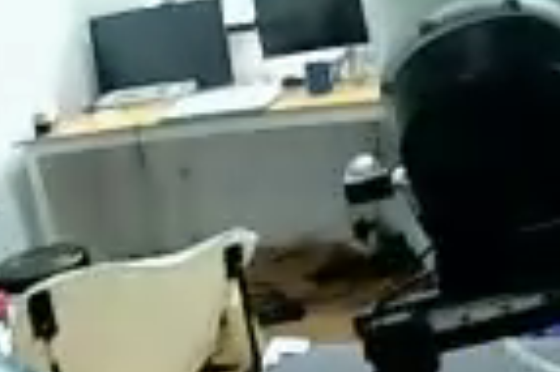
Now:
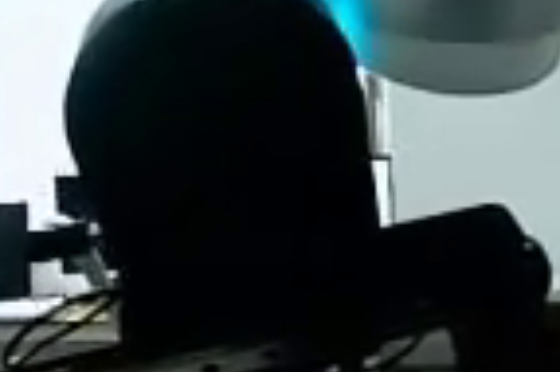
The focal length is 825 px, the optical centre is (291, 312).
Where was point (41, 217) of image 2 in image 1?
[236, 9]
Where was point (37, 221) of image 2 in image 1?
[233, 13]
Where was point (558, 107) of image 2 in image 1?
out of view
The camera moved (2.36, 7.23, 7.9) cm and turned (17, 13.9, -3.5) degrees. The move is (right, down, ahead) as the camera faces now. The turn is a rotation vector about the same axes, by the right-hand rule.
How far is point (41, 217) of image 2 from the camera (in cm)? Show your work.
In image 1: (236, 9)
Lens distortion: too large to triangulate
Estimated depth ≈ 321.2 cm
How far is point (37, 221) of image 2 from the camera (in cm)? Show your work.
In image 1: (233, 13)
Lens distortion: too large to triangulate
Estimated depth ≈ 322.3 cm
